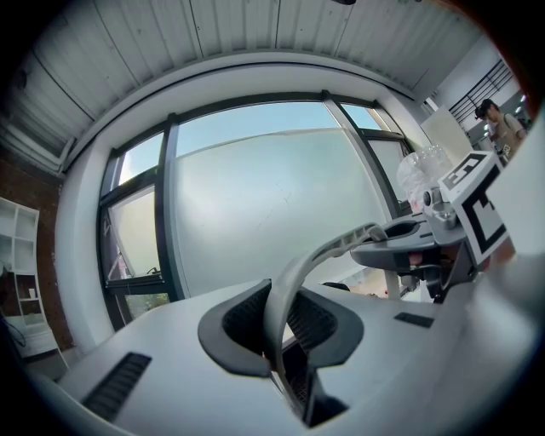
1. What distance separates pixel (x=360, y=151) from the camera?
95.6 centimeters
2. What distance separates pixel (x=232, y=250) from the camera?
76.1 centimeters
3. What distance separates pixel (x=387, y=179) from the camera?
83.8 centimeters
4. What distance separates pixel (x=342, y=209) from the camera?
86.1 centimeters
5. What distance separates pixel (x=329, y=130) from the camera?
101.9 centimeters
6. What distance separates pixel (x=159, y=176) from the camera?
71.9 centimeters
